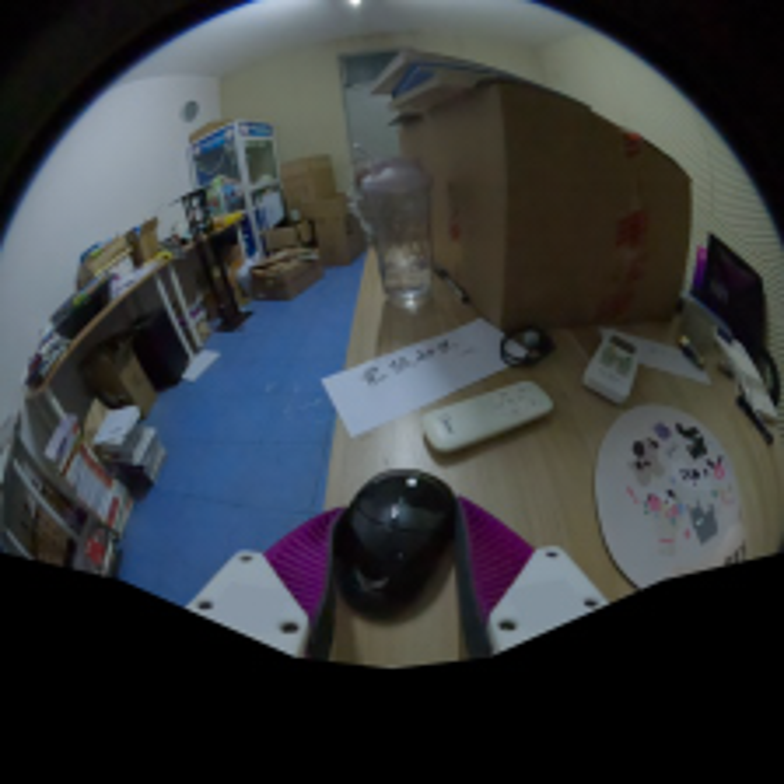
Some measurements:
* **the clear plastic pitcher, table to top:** 20.1 cm
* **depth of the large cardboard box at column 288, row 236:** 253.6 cm
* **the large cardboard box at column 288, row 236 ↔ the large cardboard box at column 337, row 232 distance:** 48.3 cm
